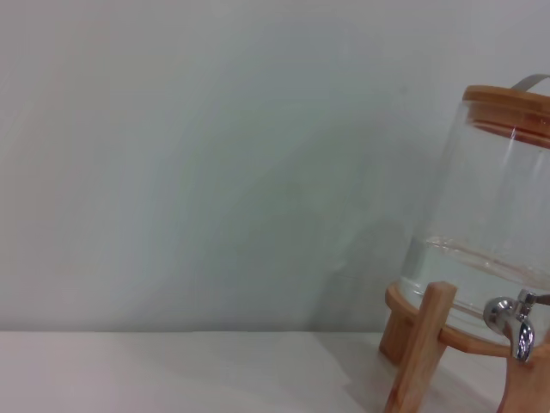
What's the depth to pixel (140, 396)?
=> 42.4 cm
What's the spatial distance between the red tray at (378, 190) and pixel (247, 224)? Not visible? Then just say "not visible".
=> not visible
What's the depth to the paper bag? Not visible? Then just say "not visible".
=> not visible
